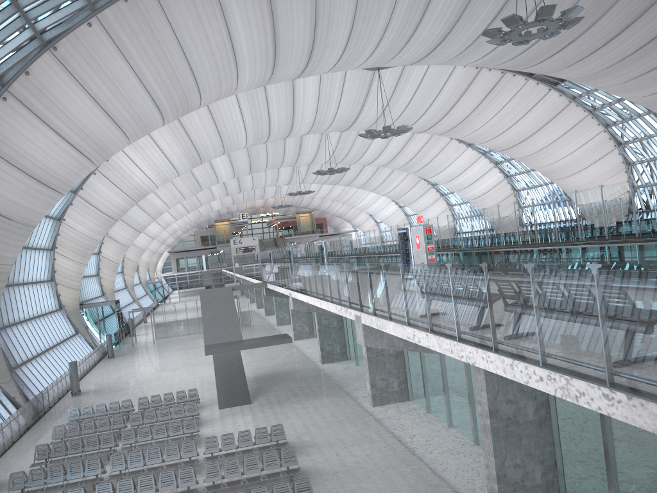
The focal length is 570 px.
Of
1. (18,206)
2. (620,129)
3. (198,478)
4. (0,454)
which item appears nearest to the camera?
(198,478)

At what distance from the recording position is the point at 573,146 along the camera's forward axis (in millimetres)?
50759

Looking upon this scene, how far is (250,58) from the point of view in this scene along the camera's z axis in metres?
27.4

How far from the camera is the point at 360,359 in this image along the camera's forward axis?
3019cm

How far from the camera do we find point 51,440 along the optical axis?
75.6 ft

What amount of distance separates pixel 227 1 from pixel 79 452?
18378mm

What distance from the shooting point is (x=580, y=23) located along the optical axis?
30414 millimetres

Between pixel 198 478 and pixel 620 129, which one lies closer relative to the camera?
pixel 198 478

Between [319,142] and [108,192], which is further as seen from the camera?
[319,142]

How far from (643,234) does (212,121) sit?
3462cm

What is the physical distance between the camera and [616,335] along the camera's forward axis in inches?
183

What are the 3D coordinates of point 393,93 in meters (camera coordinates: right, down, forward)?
(5.19, -12.19, 45.32)

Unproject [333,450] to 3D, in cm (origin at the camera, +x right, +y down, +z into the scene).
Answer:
(17, 652, 1815)

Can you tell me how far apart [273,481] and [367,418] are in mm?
5697

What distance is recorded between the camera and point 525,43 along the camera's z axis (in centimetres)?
2442

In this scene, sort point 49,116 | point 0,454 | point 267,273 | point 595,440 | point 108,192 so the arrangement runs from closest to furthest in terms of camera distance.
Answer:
point 595,440
point 0,454
point 49,116
point 267,273
point 108,192

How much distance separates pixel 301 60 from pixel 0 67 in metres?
14.1

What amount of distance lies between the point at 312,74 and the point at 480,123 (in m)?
22.1

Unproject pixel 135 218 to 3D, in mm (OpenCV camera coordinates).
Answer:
(-20599, -2972, 60587)

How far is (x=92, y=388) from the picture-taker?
32.9 meters

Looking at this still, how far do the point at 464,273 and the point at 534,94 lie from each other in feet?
144

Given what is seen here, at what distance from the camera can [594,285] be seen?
15.9 ft

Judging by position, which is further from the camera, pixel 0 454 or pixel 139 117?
pixel 139 117
